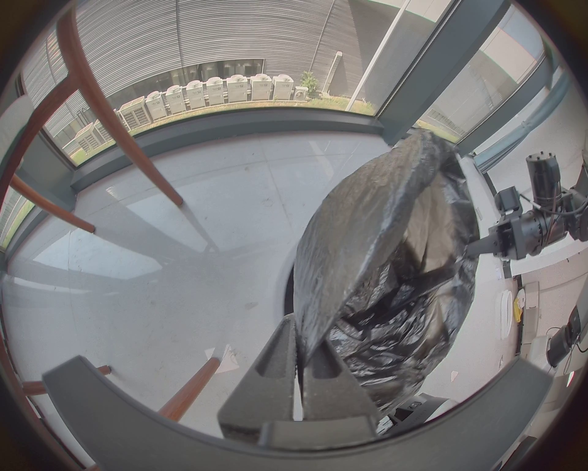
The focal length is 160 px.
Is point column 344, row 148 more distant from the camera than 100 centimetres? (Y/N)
N
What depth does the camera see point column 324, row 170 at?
Roughly 52.6 centimetres from the viewpoint.
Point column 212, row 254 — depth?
36.5 centimetres, roughly.
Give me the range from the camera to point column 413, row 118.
About 51.5 centimetres.
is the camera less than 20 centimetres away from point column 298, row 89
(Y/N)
N
